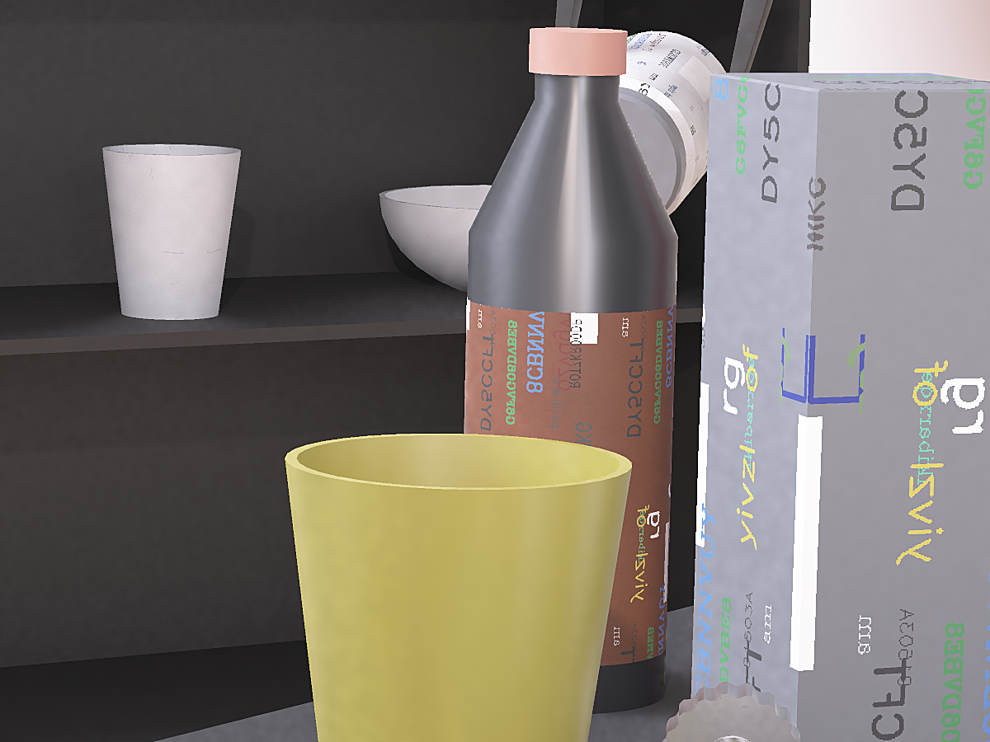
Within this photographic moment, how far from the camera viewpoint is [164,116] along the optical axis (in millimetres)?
2082

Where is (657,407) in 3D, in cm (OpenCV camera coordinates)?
(5.0, 1.1, 116.6)

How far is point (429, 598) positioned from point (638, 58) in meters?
0.99

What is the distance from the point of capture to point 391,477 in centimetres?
103.2

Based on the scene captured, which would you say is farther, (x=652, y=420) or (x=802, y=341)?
(x=652, y=420)

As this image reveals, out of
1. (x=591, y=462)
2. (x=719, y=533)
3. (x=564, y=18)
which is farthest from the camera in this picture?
(x=564, y=18)

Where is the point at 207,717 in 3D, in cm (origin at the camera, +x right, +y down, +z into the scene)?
(-14.9, 18.0, 197.0)

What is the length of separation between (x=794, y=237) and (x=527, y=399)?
0.415 ft

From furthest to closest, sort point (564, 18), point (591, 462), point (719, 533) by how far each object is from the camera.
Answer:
point (564, 18) > point (719, 533) > point (591, 462)

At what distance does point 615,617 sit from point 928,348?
5.98 inches

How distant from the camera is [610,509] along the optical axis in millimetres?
975

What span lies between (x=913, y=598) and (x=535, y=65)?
0.21 meters

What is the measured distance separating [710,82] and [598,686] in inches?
7.53

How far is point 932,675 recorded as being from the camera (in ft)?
3.55

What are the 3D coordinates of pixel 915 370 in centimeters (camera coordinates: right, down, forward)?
(11.8, 0.0, 106.8)

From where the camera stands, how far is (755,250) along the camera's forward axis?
1087 millimetres

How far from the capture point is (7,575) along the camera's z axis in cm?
207.2

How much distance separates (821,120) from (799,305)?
0.05 meters

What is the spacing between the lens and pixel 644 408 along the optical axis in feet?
3.81

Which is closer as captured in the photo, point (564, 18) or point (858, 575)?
point (858, 575)

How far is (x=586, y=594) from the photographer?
97.5 centimetres

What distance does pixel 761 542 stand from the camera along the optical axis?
3.572ft

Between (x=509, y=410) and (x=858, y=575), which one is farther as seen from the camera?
(x=509, y=410)
